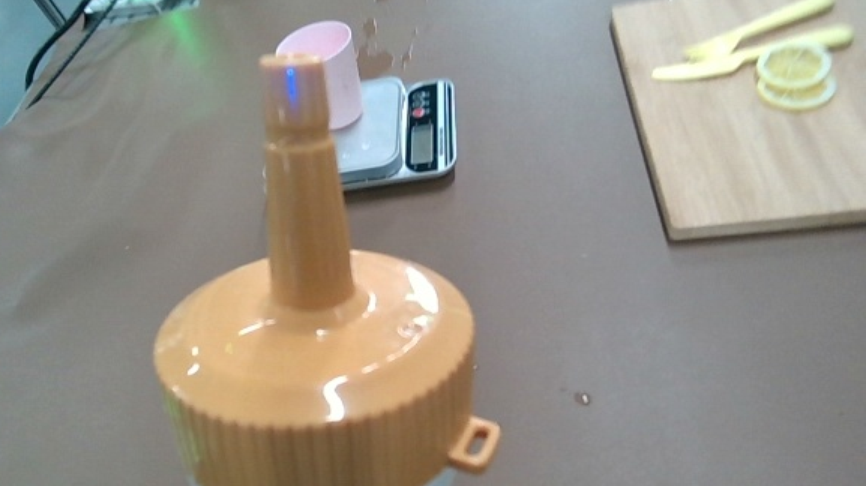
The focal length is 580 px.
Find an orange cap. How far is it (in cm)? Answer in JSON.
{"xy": [314, 369], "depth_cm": 8.2}
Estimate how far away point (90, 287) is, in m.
0.62
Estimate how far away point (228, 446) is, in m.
0.08
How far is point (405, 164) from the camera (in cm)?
57.7
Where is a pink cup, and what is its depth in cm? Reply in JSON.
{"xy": [327, 39], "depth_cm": 56.2}
